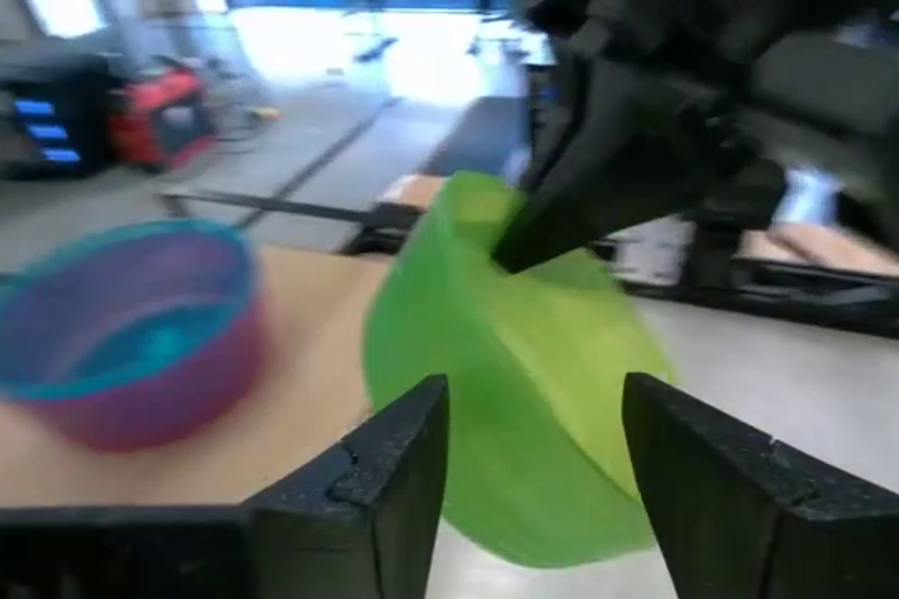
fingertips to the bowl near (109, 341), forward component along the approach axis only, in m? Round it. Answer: 0.15
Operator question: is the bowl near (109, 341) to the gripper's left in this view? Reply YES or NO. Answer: YES
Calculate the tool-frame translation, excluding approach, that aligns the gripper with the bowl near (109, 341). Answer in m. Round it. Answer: 0.20 left, 0.05 down
